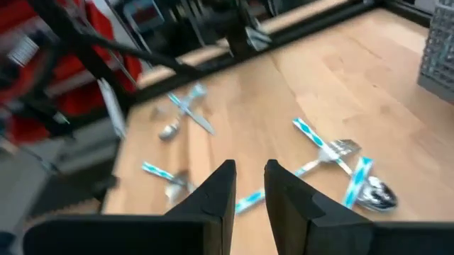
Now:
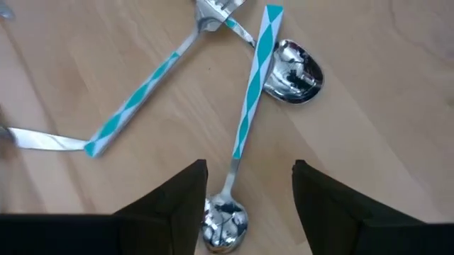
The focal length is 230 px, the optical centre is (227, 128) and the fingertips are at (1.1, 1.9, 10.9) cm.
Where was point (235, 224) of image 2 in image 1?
out of view
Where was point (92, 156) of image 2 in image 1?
[236, 212]
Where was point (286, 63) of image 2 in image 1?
[371, 187]
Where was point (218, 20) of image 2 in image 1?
[331, 158]
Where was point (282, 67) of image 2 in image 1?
[368, 189]
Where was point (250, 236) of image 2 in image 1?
out of view
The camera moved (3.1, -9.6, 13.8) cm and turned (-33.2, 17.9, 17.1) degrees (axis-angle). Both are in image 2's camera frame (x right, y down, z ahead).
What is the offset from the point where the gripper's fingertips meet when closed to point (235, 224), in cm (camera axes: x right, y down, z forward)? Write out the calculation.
Match in image 1: out of view, so can't triangulate
Estimated depth ≈ 16.7 cm
Right of the camera = (x - centre x) * depth / focal length = (235 - 227) * 16.7 / 230 = 0.6 cm
Down from the camera = (y - centre y) * depth / focal length = (224 - 128) * 16.7 / 230 = 7.0 cm
From the fingertips = (right, down, depth) - fingertips = (0.6, 7.0, 16.7) - (1.1, 1.9, 10.9) = (-0.5, 5.1, 5.8) cm
Between the fingers? no
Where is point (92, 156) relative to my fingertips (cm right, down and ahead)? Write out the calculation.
Match in image 1: (236, 212)
Lens distortion: small
Corrected for the turn = (236, 212) rotated by (33.2, -17.9, -17.1) degrees = (167, 80)
Parallax in y = 80 - 156 = -76 px
Pixels from centre = 80 - 128 = -48 px
Depth = (focal length * move down - pixels from centre * move ahead) / parallax = (230 * (-9.6) - (-48) * 13.8) / (-76) = (-2208 - (-662.4)) / (-76) = -1545.6 / (-76) = 20.3 cm
Right of the camera = (x - centre x) * depth / focal length = (92 - 227) * 20.3 / 230 = -11.9 cm
Down from the camera = (y - centre y) * depth / focal length = (156 - 128) * 20.3 / 230 = 2.5 cm
From the fingertips = (right, down, depth) - fingertips = (-11.9, 2.5, 20.3) - (1.1, 1.9, 10.9) = (-13.0, 0.6, 9.4) cm
Between the fingers? no
